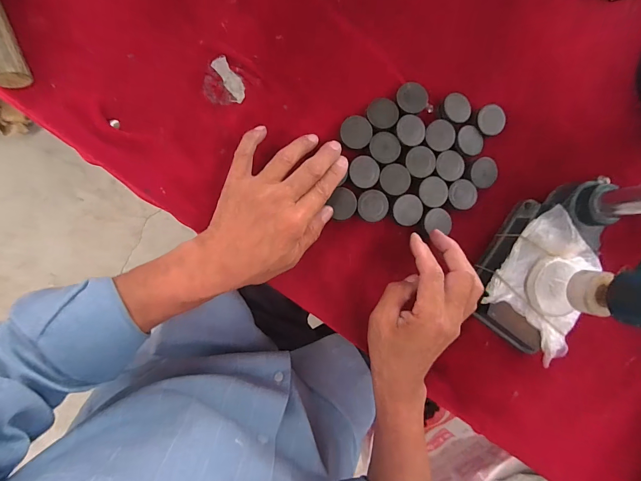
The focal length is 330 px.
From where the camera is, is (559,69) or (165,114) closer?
(165,114)

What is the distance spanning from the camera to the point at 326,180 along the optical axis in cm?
31.2

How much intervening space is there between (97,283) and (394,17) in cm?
39.1

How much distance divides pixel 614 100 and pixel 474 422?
1.359ft

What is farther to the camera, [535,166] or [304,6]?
[535,166]

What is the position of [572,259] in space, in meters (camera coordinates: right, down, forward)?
(0.272, 0.020, 0.354)

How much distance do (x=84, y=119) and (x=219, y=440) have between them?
318mm

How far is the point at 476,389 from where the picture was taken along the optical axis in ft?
1.212

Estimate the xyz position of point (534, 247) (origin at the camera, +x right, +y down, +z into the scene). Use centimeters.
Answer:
(22.6, 0.7, 34.7)

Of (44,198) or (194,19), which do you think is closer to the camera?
(194,19)

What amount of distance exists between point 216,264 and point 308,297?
0.329 ft

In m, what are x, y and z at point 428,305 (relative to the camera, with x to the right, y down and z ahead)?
(0.092, 0.055, 0.279)

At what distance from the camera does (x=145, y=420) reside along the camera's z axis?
0.920 feet

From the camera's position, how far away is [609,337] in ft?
1.345

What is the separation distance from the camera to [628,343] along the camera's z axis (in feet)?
1.333

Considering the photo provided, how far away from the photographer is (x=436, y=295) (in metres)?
0.283

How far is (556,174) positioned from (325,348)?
0.393m

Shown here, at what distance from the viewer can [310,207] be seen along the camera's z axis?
294 mm

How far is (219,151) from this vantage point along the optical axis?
331mm

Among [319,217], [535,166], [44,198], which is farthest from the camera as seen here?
[44,198]

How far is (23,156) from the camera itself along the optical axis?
0.936 meters

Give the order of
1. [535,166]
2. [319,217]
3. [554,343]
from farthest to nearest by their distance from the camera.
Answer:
[535,166] > [554,343] > [319,217]

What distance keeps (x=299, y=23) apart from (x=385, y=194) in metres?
0.201
